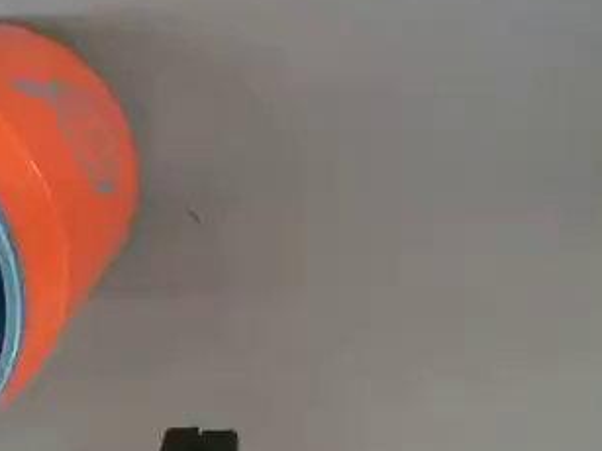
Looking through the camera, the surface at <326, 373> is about 53 cm away.
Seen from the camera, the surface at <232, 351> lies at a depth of 52 cm.
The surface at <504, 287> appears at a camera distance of 51 cm.
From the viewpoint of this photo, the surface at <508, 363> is 53 cm away.
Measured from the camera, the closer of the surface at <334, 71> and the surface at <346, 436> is the surface at <334, 71>.
